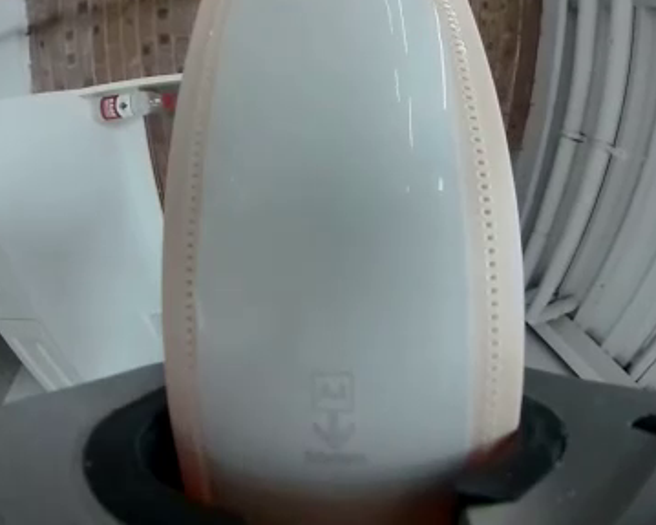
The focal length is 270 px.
What's the range from the camera to the spot at pixel (446, 269)? Roughly is fine. Answer in a sentence. In camera coordinates, the spot at pixel (446, 269) has a depth of 0.07m.
What's the range from the camera to the spot at pixel (393, 150)? Roughly is fine. Answer in a sentence. The spot at pixel (393, 150) is at a depth of 0.07m.
Who's farther from the camera here, the spot at pixel (532, 352) or the spot at pixel (291, 147)? Answer in a sentence. Of the spot at pixel (532, 352) and the spot at pixel (291, 147), the more remote from the camera is the spot at pixel (532, 352).
Depth to the spot at pixel (205, 394), please. Roughly is fine. Answer in a sentence. Along the camera's viewing axis, the spot at pixel (205, 394) is 0.07m out.
Can you tell how far the spot at pixel (529, 328) is from the camera? Roughly is fine. Answer in a sentence. From where the picture was taken, the spot at pixel (529, 328) is about 1.58m away.
What is the depth value of the spot at pixel (538, 53)? Roughly is fine. Answer in a sentence. The estimated depth of the spot at pixel (538, 53) from the camera is 0.90m.
In three-dimensional space, how far apart are the spot at pixel (538, 53) and the spot at pixel (532, 352)? Roughly is fine. Answer in a sentence. The segment joining the spot at pixel (538, 53) and the spot at pixel (532, 352) has a length of 1.67m.
How far are the spot at pixel (529, 328) and the spot at pixel (291, 147) from each other? Roughly is fine. Answer in a sentence. The distance from the spot at pixel (529, 328) to the spot at pixel (291, 147) is 2.06m.
